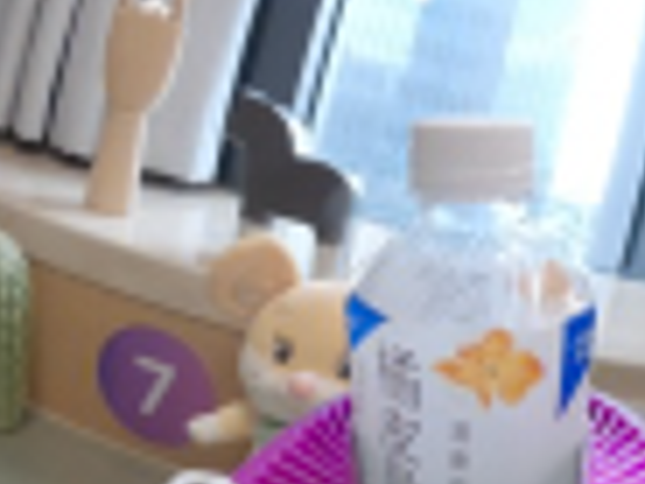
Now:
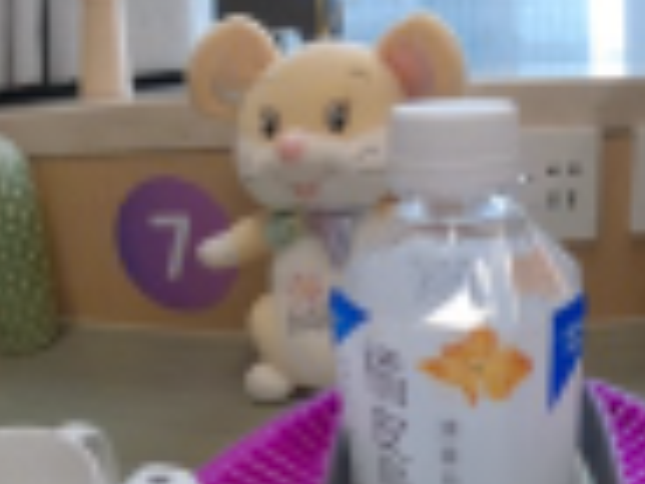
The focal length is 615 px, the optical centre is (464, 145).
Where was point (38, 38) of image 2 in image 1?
[49, 91]
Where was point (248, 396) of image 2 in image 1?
out of view
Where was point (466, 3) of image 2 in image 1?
hidden
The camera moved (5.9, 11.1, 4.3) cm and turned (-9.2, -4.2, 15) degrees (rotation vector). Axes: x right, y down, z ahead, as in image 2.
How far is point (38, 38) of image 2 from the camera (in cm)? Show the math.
Same point in image 1: (49, 91)
Lens distortion: too large to triangulate
Depth by eye ≈ 69.7 cm
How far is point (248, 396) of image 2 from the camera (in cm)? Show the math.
Same point in image 1: out of view, so can't triangulate
Depth by eye ≈ 39.1 cm
